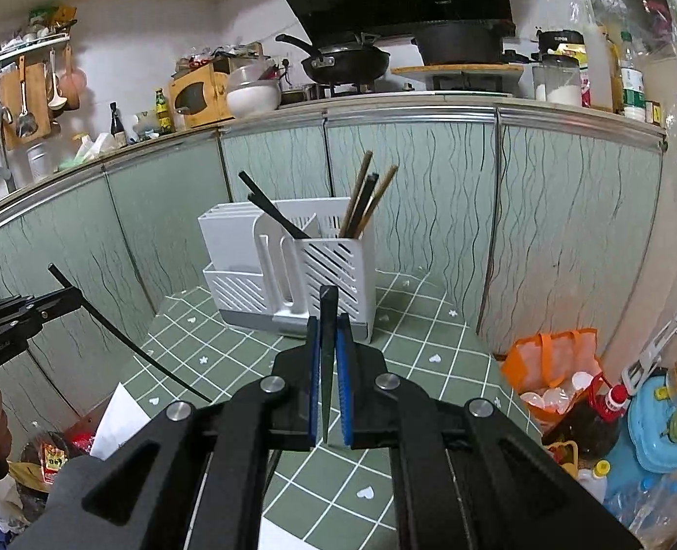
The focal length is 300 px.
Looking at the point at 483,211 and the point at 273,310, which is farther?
the point at 483,211

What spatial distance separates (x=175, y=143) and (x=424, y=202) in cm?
78.2

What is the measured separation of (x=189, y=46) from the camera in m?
1.147

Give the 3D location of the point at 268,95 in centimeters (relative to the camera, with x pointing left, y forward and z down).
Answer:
(22.1, 82.0, -56.9)

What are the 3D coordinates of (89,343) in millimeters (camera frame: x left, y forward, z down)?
(736, 655, 223)

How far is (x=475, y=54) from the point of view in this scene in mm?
614

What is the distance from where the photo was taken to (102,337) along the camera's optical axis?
27.36 inches

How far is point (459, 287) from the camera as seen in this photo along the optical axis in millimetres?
772

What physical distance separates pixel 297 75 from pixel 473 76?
35.82 inches

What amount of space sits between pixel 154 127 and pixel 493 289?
1.527 metres

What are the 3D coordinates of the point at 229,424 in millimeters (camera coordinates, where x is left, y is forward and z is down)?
(26, 64, 37)

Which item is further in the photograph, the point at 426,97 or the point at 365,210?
the point at 426,97

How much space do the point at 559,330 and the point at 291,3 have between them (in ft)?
5.023

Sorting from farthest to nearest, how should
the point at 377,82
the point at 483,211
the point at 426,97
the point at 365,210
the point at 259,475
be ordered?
the point at 377,82, the point at 483,211, the point at 426,97, the point at 365,210, the point at 259,475

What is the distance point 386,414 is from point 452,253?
2.371ft

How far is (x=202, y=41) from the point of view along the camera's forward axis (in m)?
1.198

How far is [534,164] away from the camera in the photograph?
1.683ft

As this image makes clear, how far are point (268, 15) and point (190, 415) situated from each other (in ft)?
5.832

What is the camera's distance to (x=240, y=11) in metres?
1.150

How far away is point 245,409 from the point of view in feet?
0.229

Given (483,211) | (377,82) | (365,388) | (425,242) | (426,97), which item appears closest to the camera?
(365,388)

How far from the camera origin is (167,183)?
81.4 centimetres

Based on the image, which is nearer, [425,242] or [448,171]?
[448,171]
